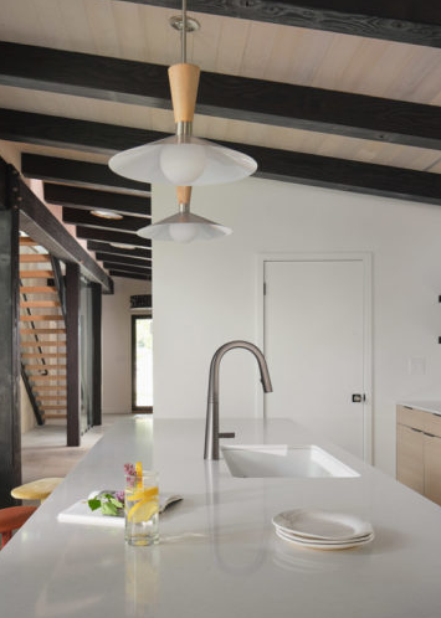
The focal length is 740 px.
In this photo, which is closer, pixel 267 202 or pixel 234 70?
pixel 234 70

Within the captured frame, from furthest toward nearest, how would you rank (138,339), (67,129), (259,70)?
(138,339)
(67,129)
(259,70)

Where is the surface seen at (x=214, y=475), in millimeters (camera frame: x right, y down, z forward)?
(-24, 544, 2486)

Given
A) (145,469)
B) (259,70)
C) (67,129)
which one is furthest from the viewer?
(67,129)

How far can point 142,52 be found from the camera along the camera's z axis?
11.3 feet

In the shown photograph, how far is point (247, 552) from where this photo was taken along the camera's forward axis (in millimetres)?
1650

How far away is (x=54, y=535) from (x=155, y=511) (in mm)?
269

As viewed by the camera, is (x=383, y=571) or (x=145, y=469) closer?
(x=383, y=571)

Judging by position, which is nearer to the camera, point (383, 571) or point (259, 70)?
point (383, 571)

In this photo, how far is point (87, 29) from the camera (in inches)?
127

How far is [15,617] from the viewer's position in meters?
1.25

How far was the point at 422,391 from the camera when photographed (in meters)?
5.70

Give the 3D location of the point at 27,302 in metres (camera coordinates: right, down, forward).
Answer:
(-2.61, -0.09, 9.90)

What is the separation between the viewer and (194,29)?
303cm

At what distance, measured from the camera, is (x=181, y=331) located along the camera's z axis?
5.65 metres

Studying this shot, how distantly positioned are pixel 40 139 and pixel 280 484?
315cm

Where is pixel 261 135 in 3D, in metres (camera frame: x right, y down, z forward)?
(0.27, -1.15, 4.86)

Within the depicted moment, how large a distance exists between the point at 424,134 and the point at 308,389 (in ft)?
8.11

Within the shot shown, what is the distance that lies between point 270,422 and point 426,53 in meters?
1.91

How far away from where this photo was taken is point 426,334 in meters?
5.69

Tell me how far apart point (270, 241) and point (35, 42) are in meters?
2.63

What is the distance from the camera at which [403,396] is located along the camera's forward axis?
5700 millimetres

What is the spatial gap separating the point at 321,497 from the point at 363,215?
3.79 metres
